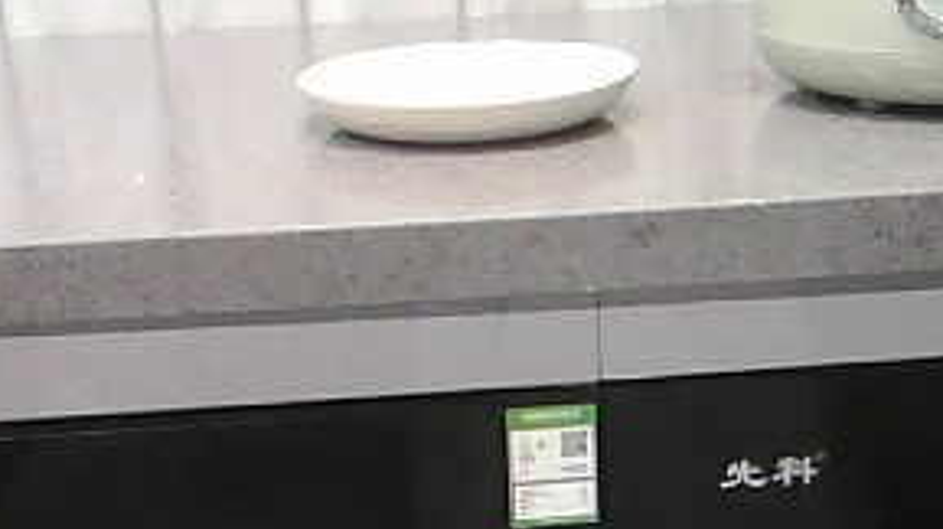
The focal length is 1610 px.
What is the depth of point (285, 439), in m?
0.798
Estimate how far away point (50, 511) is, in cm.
79.5
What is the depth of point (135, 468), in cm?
79.3
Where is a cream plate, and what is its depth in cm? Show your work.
Position in the image: (553, 80)
Opposite edges: (305, 91), (621, 91)
Span in the image = 621 - 305 = 316 px
Real span: about 17.8 cm
Distance from the camera = focal length * real span / span in the image = 1610 * 17.8 / 316 = 90.7 cm
